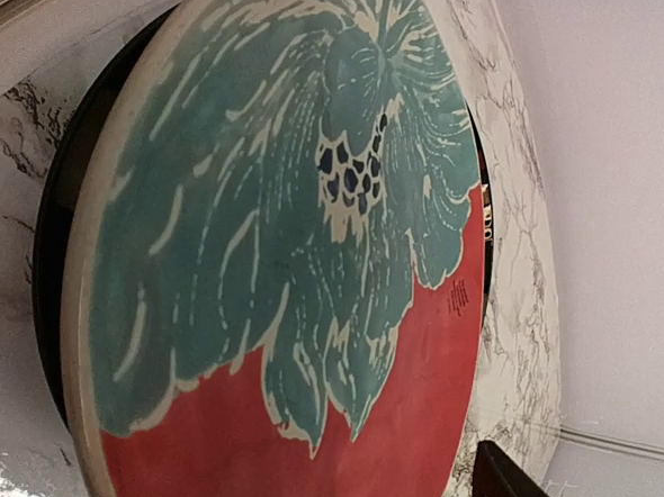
**Question:** how far to strafe and how far to raise or lower to aim at the floral plate at (x=283, y=246)
Answer in inches.
**Answer:** 1.1 in left, then 1.6 in up.

**Question:** Would the floral plate at (x=283, y=246) remain out ahead of the end effector after it moves 3 in forward? Yes or no?
**Answer:** No.

